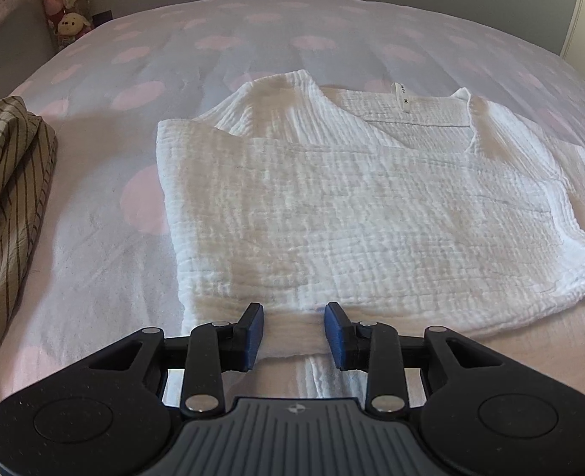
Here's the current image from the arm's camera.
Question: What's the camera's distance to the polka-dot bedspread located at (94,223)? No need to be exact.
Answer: 8 inches.

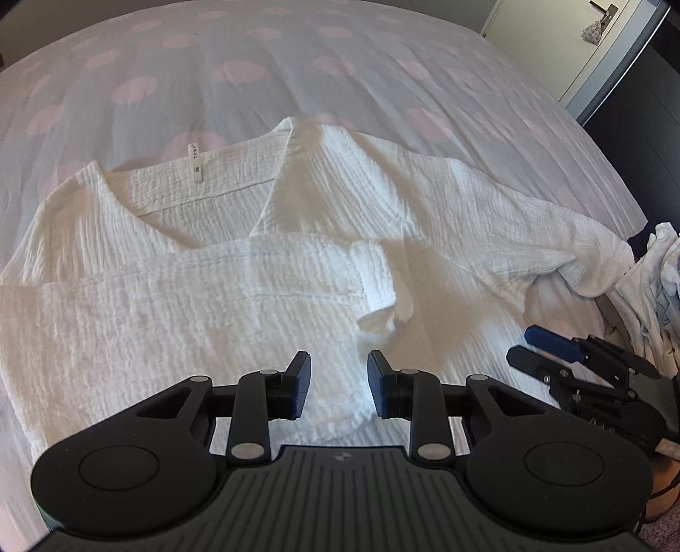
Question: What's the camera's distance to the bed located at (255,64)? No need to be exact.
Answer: 15 inches.

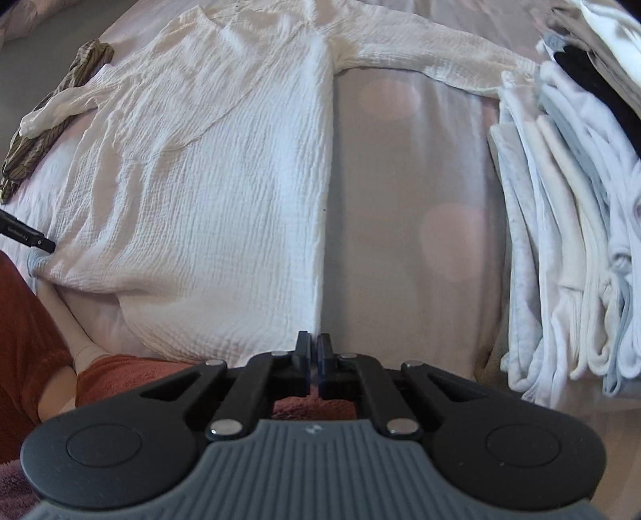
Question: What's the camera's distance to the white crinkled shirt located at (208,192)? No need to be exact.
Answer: 11 inches.

